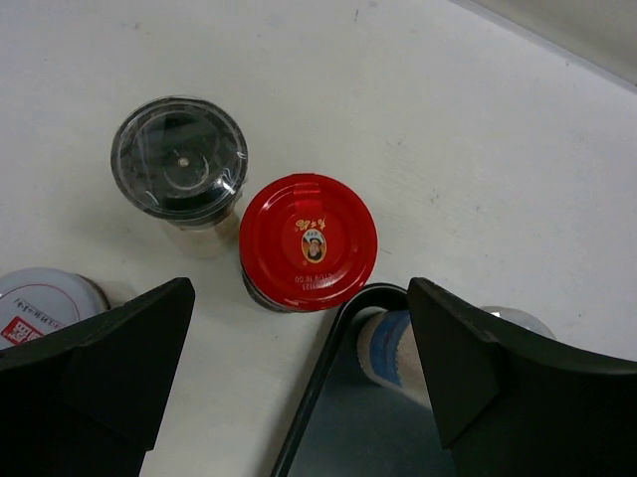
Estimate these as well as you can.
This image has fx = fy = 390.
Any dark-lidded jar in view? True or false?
True.
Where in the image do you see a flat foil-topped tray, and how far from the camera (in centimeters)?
I can't see the flat foil-topped tray here.
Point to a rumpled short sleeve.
I don't see any rumpled short sleeve in this image.
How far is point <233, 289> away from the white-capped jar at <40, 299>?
13.4 centimetres.
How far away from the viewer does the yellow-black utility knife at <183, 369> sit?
This photo doesn't show any yellow-black utility knife.
